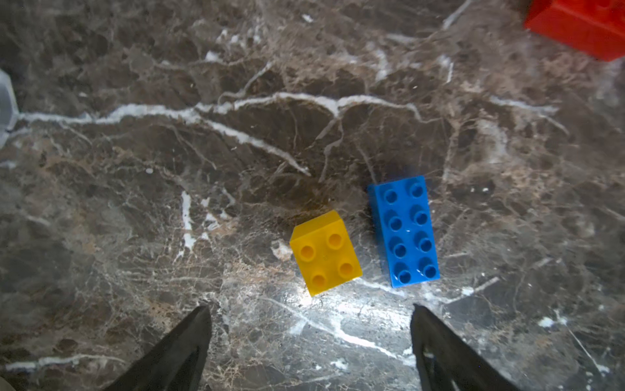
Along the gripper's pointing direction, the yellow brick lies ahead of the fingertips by 1.2in.
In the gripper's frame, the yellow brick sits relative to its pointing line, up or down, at 0.2in up.
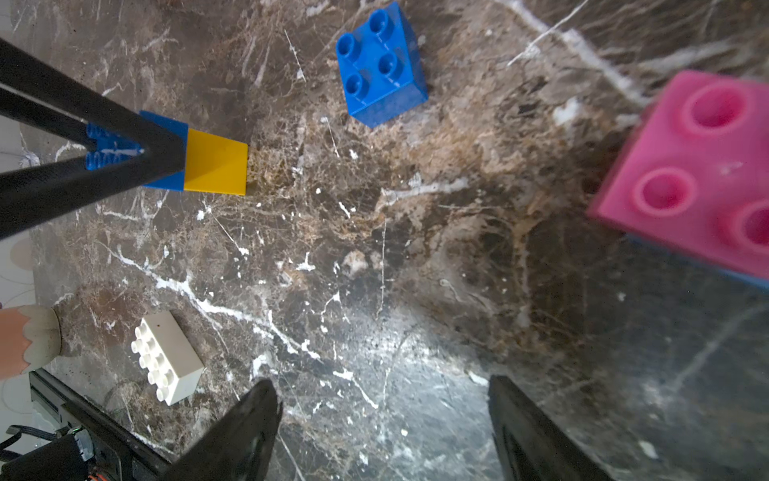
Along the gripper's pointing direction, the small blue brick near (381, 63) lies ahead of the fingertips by 2.4in.
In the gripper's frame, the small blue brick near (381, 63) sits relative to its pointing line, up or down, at 3.9in up.
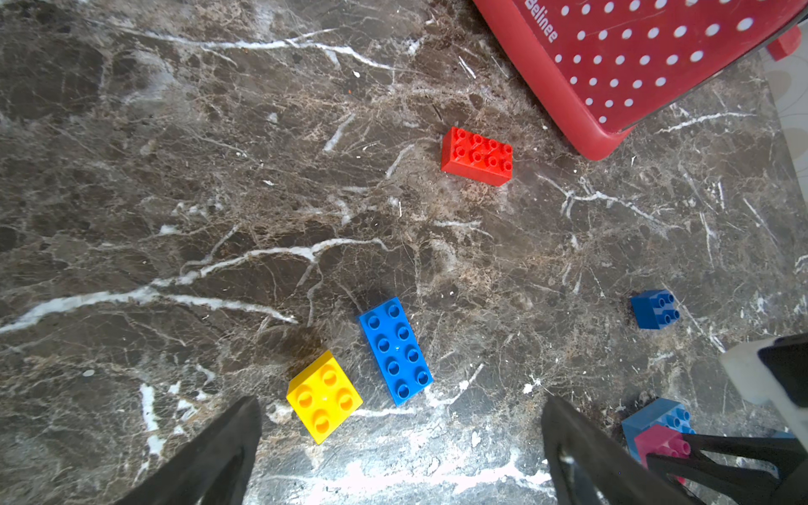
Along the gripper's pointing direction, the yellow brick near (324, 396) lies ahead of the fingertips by 1.9in.
